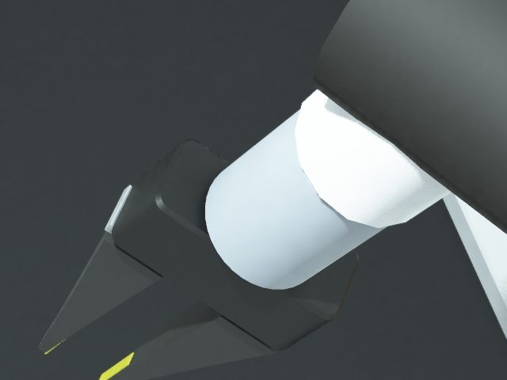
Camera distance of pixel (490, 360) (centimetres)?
I'd estimate 193cm.
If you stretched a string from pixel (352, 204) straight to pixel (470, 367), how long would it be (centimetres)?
I get 126cm.
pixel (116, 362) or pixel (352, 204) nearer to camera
Pixel (352, 204) is nearer the lens.
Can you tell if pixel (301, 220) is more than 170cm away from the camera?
no
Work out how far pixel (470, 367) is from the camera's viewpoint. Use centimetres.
Close to 193cm.
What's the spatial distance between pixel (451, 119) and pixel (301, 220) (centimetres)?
Roughly 10cm in a straight line.
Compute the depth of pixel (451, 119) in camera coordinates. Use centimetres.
Roughly 63cm from the viewpoint.
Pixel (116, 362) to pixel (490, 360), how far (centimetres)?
36cm
